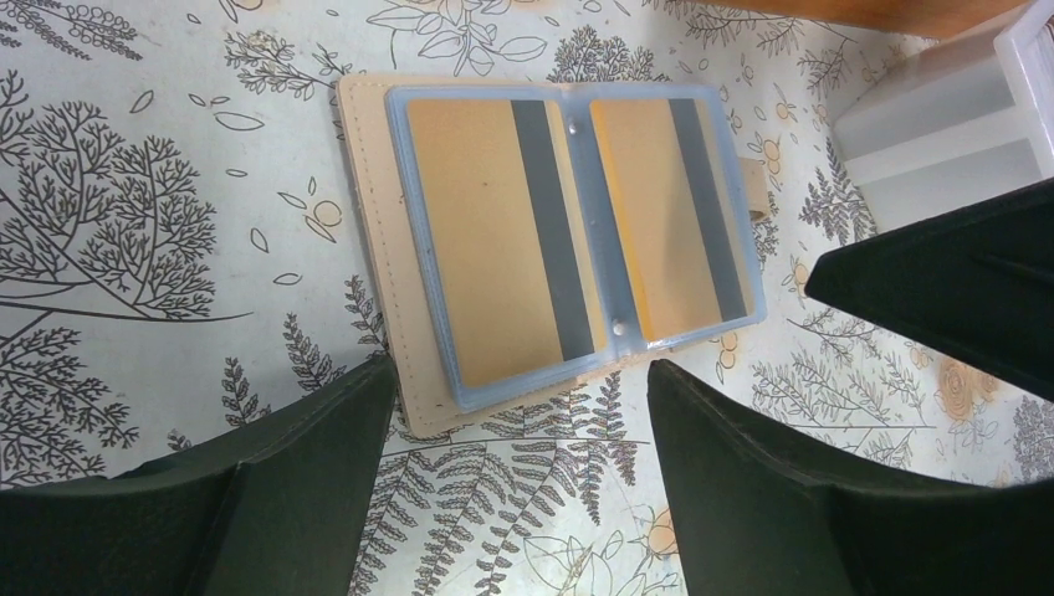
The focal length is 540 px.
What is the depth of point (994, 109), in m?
0.217
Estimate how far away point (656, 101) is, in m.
0.198
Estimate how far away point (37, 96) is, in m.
0.120
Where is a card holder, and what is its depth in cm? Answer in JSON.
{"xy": [576, 204], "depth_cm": 17.8}
